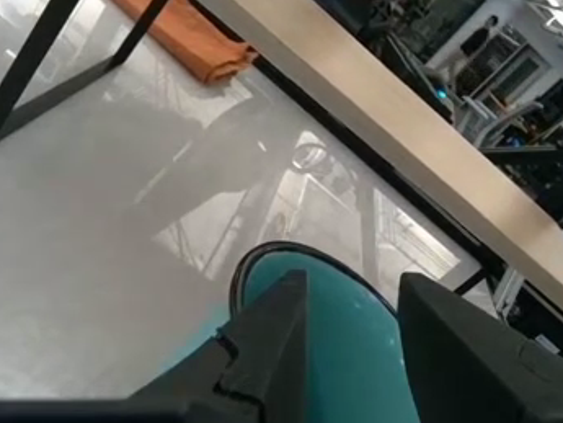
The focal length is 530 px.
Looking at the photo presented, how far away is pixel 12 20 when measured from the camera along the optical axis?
1.244 feet

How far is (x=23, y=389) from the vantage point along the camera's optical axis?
21.2cm

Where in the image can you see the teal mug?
(345, 376)

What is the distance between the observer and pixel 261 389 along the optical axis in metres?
0.06

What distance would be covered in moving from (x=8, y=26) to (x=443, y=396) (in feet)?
1.29

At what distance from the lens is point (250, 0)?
0.862 feet

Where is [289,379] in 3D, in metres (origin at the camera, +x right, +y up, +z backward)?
(0.001, -0.025, -0.078)

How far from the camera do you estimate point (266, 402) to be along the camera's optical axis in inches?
2.42

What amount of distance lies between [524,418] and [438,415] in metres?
0.03

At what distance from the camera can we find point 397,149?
0.27m

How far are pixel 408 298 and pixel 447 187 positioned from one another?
0.640 ft

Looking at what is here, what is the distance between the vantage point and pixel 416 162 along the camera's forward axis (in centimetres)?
27.0

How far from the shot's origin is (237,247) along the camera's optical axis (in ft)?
1.23

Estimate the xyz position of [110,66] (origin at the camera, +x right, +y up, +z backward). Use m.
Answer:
(-0.135, 0.115, -0.422)
